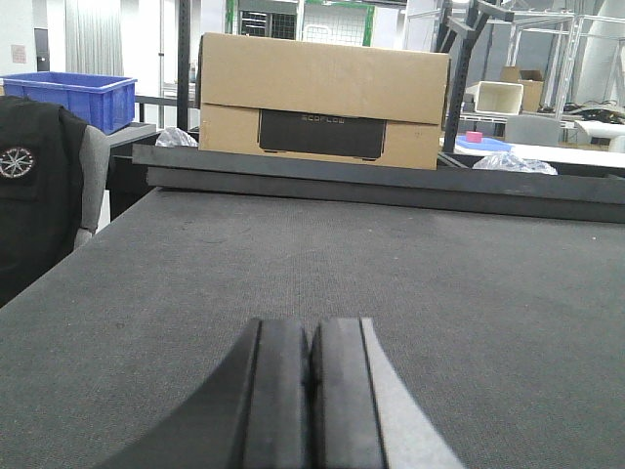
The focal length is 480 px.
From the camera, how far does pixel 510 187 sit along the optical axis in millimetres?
922

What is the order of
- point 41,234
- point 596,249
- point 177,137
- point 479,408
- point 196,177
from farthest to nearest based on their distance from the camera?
1. point 177,137
2. point 41,234
3. point 196,177
4. point 596,249
5. point 479,408

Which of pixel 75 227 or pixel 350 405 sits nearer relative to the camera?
pixel 350 405

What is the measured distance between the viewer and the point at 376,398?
83 millimetres

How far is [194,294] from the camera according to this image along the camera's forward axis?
0.51 m

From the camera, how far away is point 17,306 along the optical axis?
0.47m

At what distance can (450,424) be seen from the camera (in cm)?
35.3

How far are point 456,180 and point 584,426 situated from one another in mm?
603

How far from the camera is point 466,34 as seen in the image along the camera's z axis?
1.47 m

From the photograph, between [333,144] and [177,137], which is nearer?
[333,144]

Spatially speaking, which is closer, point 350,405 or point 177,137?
point 350,405

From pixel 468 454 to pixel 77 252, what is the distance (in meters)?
0.49

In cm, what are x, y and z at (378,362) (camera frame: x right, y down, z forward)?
(1.5, 2.9, 9.4)

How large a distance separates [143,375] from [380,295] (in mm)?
270

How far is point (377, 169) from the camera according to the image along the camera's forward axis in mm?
901

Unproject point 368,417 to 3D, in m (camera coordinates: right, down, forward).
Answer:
(0.011, 0.033, 0.079)

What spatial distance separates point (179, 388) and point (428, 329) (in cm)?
24.2

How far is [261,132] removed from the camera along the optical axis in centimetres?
89.8

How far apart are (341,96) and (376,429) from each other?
2.785 ft

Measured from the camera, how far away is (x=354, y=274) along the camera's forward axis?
1.952ft

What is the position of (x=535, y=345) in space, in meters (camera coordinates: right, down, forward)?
(0.224, 0.125, 0.466)

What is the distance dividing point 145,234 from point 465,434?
0.49 metres

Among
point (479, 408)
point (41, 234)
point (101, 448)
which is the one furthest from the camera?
point (41, 234)
